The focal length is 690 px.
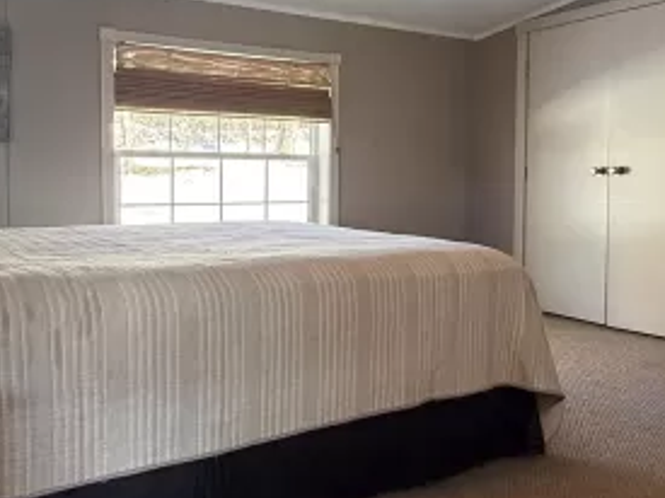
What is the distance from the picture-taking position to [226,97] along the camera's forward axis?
4.18 meters

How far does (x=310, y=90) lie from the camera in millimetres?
4457

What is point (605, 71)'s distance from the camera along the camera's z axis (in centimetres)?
409

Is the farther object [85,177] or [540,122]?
[540,122]

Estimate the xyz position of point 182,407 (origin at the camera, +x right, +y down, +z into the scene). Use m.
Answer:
(-0.34, 0.36, 1.69)

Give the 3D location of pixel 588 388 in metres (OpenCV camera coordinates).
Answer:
(1.16, 0.61, 3.06)

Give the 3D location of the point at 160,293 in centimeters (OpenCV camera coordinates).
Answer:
(-39, 10, 166)

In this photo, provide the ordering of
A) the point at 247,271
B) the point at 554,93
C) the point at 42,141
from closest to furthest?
the point at 247,271
the point at 42,141
the point at 554,93

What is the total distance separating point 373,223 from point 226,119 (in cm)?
125

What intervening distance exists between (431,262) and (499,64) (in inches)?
128

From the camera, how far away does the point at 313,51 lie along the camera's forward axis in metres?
4.45

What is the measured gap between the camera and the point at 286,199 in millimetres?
4559

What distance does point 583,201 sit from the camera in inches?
171

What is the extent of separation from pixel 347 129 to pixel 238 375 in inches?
122

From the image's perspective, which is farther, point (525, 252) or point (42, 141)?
point (525, 252)

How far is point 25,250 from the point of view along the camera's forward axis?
2.20 meters

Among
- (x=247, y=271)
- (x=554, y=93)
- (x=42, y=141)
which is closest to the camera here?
(x=247, y=271)

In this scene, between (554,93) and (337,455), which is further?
(554,93)

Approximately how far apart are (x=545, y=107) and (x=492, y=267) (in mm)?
2718

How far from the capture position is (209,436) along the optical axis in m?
1.73

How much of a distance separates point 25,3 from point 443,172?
293 cm

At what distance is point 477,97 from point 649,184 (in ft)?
5.26

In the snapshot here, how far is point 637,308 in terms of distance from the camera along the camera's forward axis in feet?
13.2
